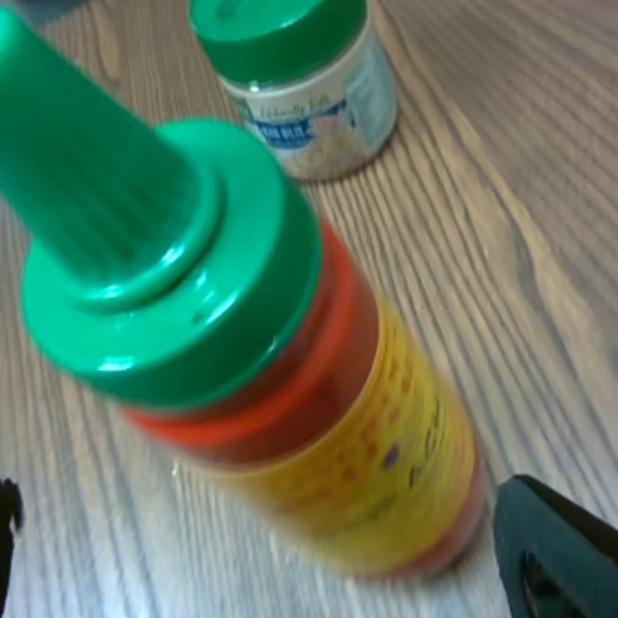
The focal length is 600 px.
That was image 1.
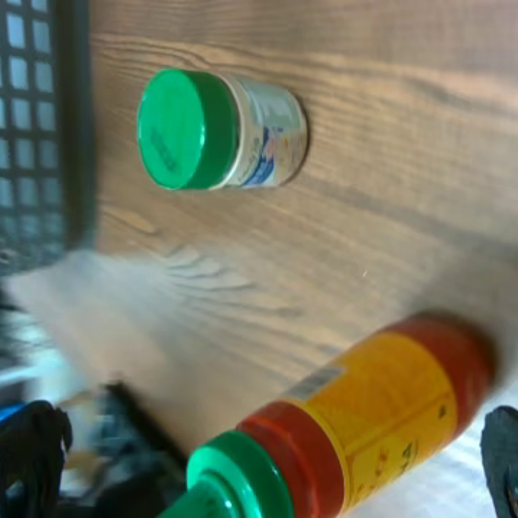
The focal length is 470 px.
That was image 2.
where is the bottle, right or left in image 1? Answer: left
